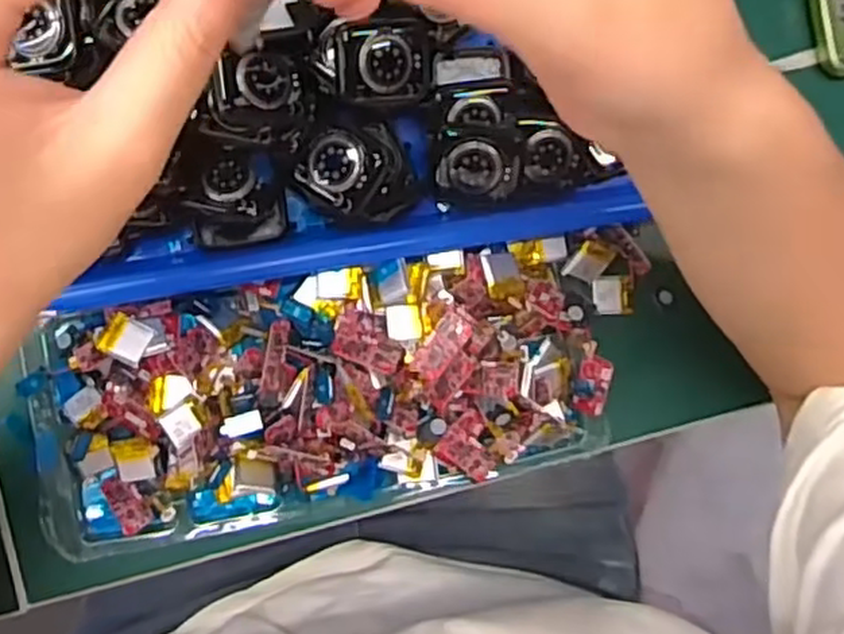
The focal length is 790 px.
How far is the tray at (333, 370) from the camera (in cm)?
36.0
